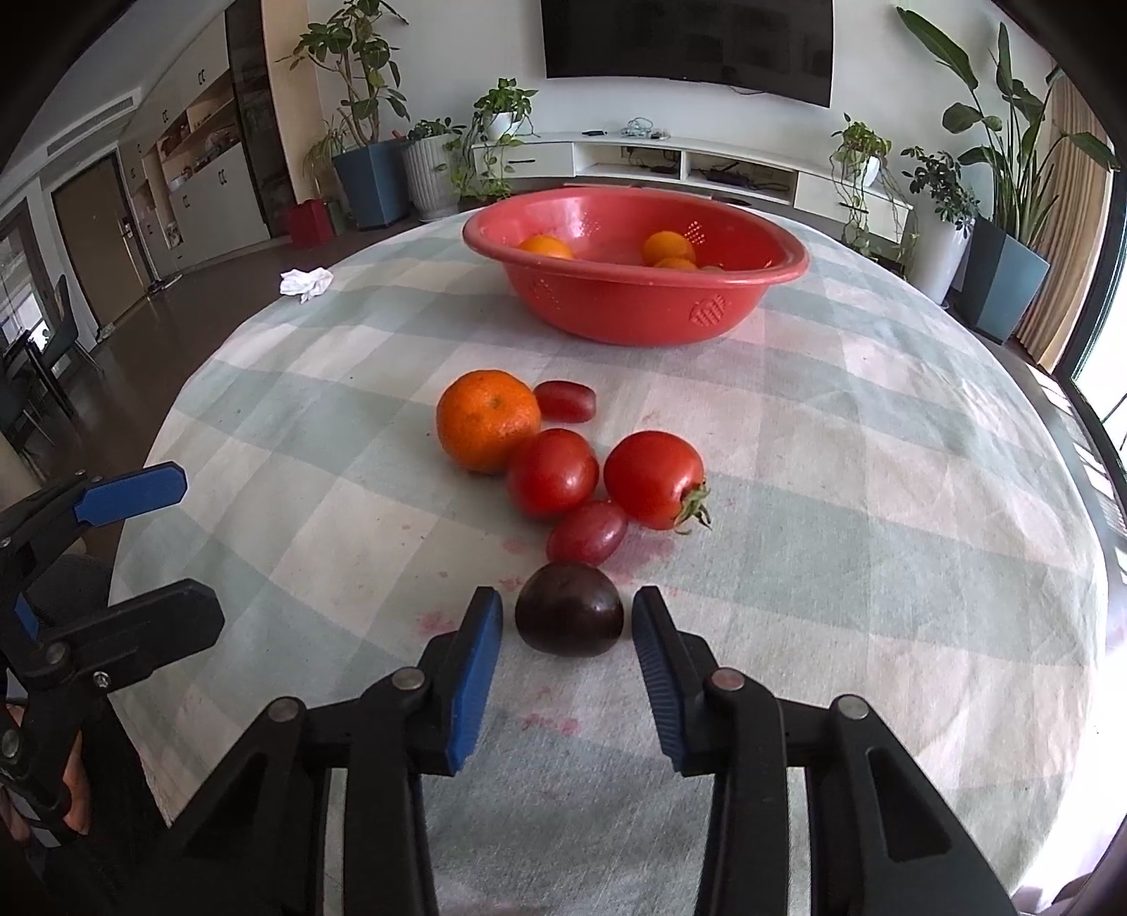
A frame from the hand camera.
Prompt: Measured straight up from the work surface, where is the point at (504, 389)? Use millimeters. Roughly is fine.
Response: 29 millimetres

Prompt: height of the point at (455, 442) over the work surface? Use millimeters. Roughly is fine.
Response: 19 millimetres

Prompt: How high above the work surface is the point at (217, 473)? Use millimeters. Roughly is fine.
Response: 0 millimetres

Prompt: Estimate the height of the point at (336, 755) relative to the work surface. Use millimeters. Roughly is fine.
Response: 50 millimetres

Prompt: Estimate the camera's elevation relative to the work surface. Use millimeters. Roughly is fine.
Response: 127 millimetres

